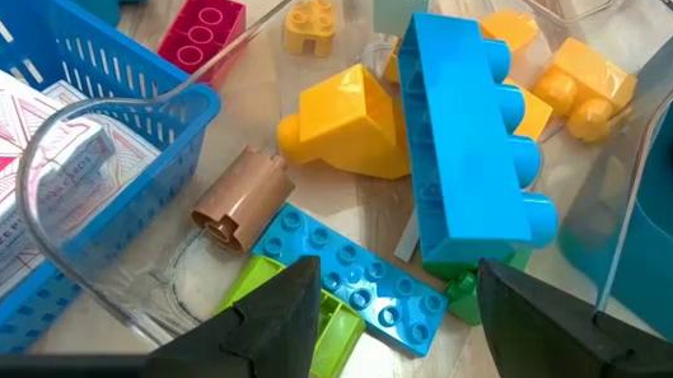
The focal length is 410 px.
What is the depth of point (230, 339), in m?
0.06
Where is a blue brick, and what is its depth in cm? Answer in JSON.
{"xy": [400, 307], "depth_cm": 20.1}
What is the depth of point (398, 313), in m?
0.20
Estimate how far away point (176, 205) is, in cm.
20.9
